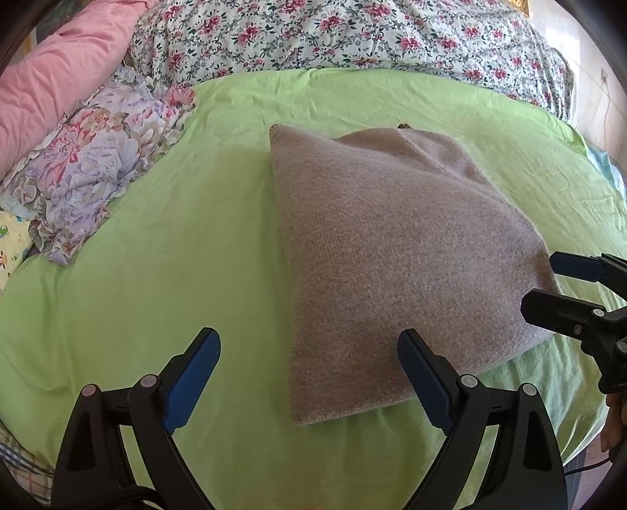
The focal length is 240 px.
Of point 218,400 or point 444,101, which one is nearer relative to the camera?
point 218,400

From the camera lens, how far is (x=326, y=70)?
1.306 feet

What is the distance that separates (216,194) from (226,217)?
50mm

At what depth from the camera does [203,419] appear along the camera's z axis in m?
0.130

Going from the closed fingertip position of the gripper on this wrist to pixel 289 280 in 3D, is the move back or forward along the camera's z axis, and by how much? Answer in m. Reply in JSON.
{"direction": "forward", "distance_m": 0.063}

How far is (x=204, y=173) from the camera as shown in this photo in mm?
312

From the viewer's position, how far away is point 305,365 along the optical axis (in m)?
0.123

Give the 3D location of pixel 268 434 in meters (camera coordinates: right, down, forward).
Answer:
(-0.025, 0.108, 0.124)

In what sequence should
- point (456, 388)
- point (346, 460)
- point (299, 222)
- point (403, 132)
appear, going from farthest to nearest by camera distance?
point (403, 132) > point (299, 222) > point (346, 460) > point (456, 388)

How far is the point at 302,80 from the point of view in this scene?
409 mm

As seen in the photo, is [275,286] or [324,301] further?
[275,286]

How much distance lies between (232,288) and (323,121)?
336 millimetres

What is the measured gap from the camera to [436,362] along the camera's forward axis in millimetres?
79

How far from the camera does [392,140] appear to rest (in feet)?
0.739

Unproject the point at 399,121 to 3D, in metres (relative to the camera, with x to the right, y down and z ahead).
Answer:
(0.163, -0.256, 0.362)

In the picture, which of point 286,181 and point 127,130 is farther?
point 127,130

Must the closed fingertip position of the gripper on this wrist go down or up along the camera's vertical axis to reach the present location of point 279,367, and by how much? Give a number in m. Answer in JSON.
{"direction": "down", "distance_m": 0.035}

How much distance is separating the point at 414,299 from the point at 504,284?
7.3 centimetres

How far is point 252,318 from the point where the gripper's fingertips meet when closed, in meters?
0.062

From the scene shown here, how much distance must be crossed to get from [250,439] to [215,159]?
360 millimetres

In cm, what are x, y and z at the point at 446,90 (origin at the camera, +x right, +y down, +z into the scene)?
(31.1, -38.8, 37.4)

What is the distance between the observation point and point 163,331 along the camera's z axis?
17.3 centimetres

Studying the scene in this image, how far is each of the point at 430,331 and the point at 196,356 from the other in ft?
0.383

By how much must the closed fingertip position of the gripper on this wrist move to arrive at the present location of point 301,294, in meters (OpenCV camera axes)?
(-0.004, -0.016, 0.017)

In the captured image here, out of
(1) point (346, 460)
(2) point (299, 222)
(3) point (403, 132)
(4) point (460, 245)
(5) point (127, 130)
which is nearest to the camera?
(1) point (346, 460)

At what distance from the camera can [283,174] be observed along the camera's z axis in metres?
0.215

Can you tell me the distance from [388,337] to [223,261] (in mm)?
157
